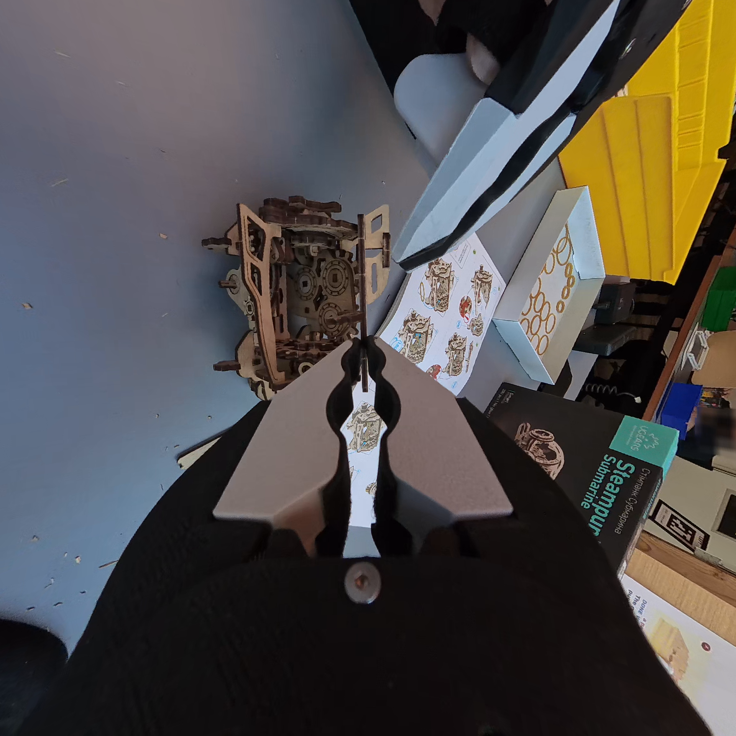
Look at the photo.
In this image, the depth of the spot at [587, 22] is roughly 0.092 m.
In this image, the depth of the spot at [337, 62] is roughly 0.186 m.
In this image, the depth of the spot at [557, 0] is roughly 0.090 m.
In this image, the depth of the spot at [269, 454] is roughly 0.078 m.
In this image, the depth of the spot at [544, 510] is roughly 0.065 m.
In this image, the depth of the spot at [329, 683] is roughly 0.040 m.
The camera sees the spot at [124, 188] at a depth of 0.142 m.
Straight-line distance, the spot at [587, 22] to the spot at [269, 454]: 0.154 m.
